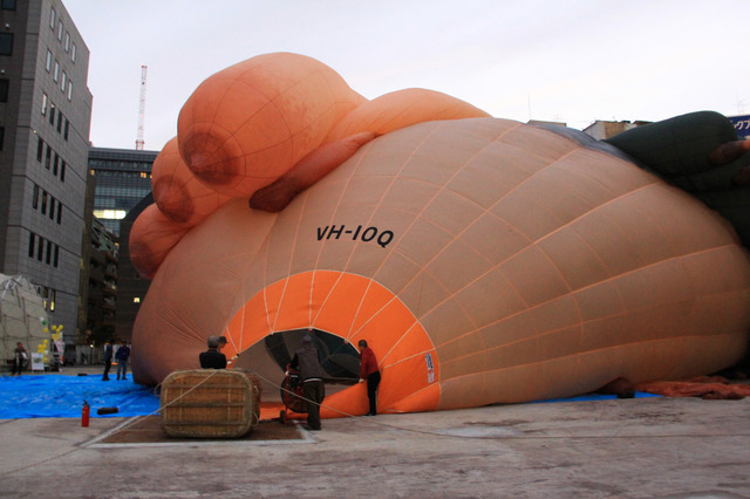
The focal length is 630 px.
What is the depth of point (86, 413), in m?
6.59
